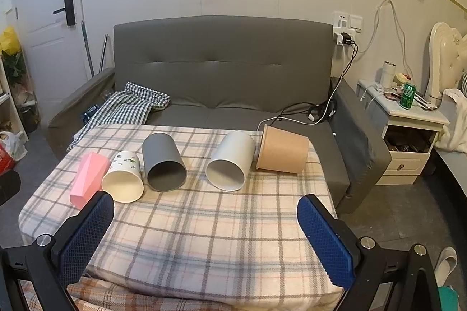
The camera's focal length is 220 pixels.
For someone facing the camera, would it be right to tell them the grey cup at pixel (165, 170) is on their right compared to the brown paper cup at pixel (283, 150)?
Yes.

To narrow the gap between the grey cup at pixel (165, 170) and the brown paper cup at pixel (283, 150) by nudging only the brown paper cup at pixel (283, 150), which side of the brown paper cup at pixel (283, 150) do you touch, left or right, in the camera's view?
Right.

